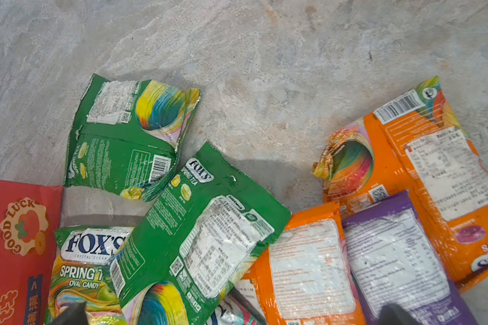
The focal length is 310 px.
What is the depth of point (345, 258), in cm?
22.5
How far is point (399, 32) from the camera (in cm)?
29.6
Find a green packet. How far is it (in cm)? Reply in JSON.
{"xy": [131, 121], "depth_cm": 33.9}
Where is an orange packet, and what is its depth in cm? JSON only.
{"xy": [408, 148], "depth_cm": 23.9}
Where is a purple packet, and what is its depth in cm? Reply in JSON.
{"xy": [396, 264], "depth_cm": 21.4}
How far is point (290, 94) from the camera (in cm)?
32.2
